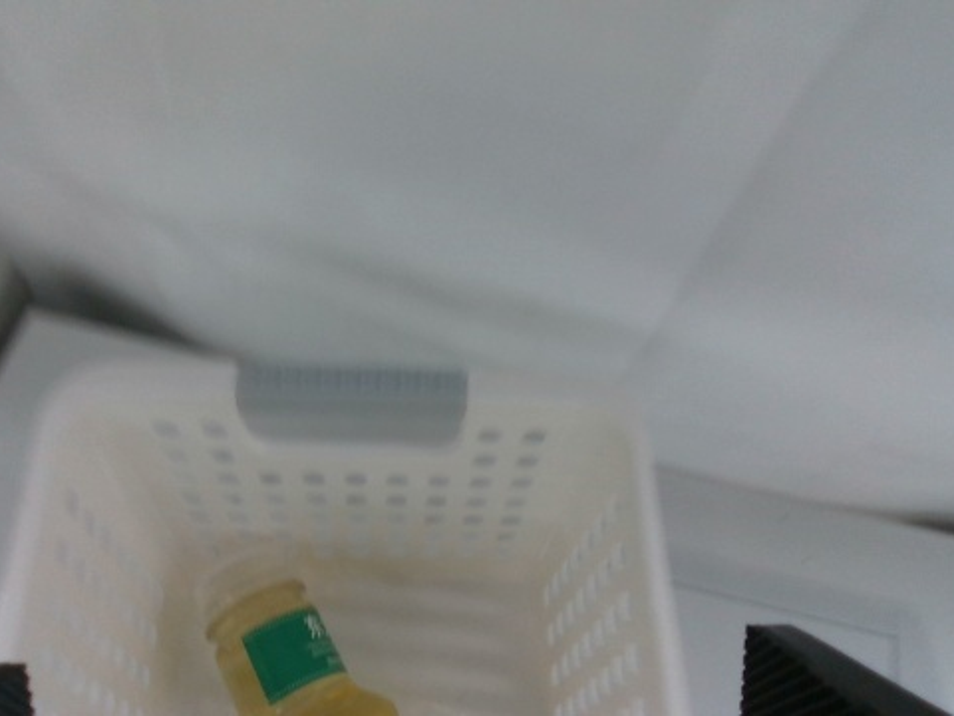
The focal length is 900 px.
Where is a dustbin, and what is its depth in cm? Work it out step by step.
Location: (346, 400)
Edges: (14, 537), (660, 537)
Span in pixels = 660 − 14 = 646 px
Physical span ≈ 19.5 cm
Depth = focal length × physical span / span in pixels = 900 × 19.5 / 646 = 27.2 cm
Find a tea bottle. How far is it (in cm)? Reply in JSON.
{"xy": [287, 647], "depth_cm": 32.6}
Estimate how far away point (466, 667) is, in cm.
37.6
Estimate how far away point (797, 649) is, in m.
0.10
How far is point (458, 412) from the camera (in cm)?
28.8
